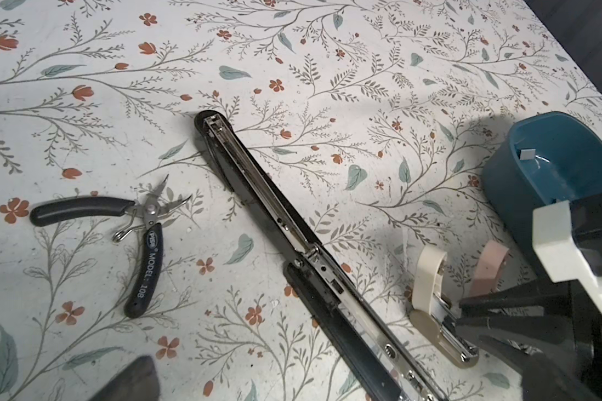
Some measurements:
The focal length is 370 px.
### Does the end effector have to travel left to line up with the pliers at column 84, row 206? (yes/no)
Yes

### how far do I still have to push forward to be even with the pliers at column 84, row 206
Something like 15.7 centimeters.

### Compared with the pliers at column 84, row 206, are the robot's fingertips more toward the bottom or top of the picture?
The robot's fingertips are nearer the bottom of the picture than the pliers at column 84, row 206.

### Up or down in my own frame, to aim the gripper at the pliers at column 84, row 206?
It's down.

